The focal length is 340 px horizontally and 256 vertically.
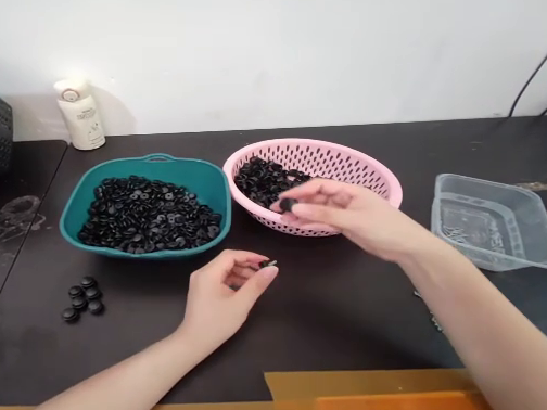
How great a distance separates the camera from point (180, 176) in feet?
1.76

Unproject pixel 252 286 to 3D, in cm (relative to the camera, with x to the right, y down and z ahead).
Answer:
(-2.5, 10.7, 37.7)

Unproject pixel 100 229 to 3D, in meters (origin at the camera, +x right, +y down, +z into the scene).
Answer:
(-0.231, 0.049, 0.439)

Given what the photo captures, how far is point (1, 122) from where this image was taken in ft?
1.62

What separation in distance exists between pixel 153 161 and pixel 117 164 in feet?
0.19

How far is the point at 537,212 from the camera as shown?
1.893 ft

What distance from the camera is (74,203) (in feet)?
1.38

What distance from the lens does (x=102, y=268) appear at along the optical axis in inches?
17.50

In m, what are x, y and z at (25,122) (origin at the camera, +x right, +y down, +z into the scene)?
(-0.504, -0.217, 0.583)

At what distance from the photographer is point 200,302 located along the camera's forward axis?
365 millimetres

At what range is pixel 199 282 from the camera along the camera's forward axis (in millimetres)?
370

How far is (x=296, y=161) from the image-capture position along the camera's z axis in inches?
24.62

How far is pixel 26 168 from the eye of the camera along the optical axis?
54.6cm
